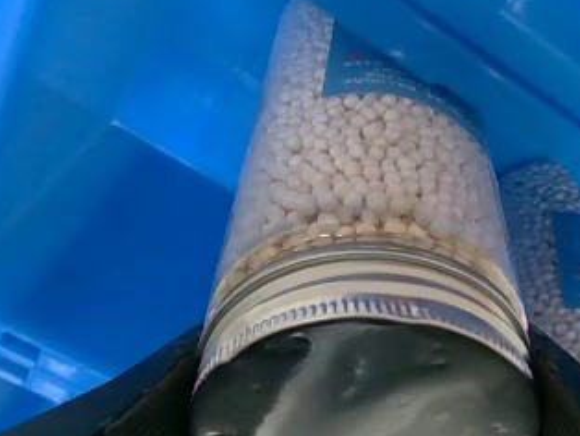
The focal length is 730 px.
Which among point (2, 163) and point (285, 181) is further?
point (2, 163)

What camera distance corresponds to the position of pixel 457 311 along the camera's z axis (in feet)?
0.342

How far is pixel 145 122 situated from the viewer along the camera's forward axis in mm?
297

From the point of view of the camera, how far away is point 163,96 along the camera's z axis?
0.945ft

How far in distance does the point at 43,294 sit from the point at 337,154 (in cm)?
13.2

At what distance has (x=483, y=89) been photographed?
0.145m

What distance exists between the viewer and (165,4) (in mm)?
258

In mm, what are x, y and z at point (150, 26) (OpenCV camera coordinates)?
(-46, -65, 260)

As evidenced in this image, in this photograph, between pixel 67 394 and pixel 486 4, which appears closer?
pixel 486 4

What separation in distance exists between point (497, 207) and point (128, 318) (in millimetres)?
139

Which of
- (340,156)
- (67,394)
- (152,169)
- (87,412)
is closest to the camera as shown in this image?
(87,412)

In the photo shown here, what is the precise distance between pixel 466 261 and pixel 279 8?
0.548ft

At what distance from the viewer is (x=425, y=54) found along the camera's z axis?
0.144m

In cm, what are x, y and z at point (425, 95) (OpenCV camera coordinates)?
(2.8, -2.5, 14.8)

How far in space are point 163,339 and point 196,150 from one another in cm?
8.9

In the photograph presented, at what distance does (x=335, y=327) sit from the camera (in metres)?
0.101

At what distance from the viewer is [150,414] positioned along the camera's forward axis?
9.9cm
